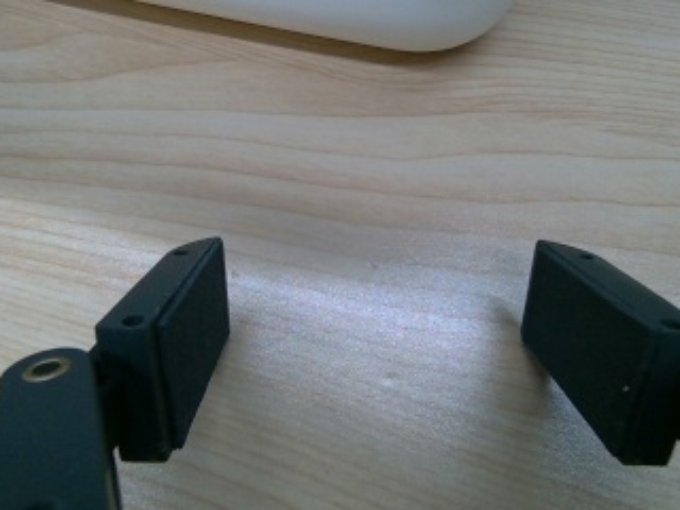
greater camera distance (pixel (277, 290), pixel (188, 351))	pixel (277, 290)
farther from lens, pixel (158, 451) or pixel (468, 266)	pixel (468, 266)
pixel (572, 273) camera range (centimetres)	7.5
